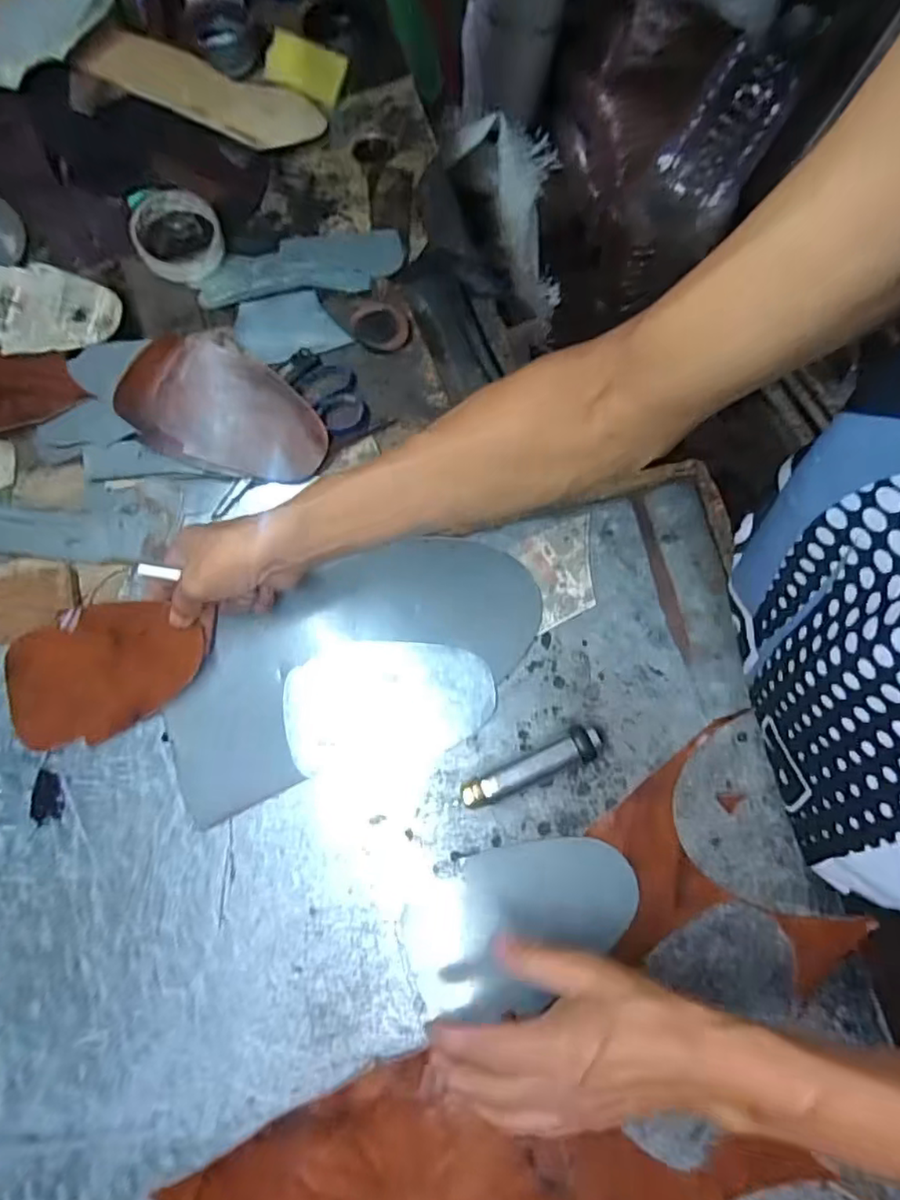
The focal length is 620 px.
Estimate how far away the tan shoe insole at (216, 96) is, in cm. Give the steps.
Opposite edges: (83, 47), (321, 137)
Physical size parallel to the image plane ≈ 27.2 cm
Apparent size = √((321 − 83)² + (137 − 47)²) = 254 px
Distance from the camera = focal length × physical size / apparent size = 620 × 27.2 / 254 = 66.4 cm
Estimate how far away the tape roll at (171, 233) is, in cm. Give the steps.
Opposite edges: (176, 189), (176, 284)
Physical size parallel to the image plane ≈ 9.6 cm
Apparent size = 284 − 189 = 95 px
Distance from the camera = focal length × physical size / apparent size = 620 × 9.6 / 95 = 62.7 cm
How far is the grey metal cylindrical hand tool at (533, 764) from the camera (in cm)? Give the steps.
Opposite edges: (460, 796), (603, 735)
Physical size parallel to the image plane ≈ 11.3 cm
Apparent size = √((603 − 460)² + (796 − 735)²) = 155 px
Distance from the camera = focal length × physical size / apparent size = 620 × 11.3 / 155 = 45.2 cm
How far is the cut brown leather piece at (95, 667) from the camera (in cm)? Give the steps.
Opposite edges: (10, 718), (210, 628)
Physical size parallel to the image plane ≈ 17.1 cm
Apparent size = √((210 − 10)² + (718 − 628)²) = 219 px
Distance from the camera = focal length × physical size / apparent size = 620 × 17.1 / 219 = 48.4 cm
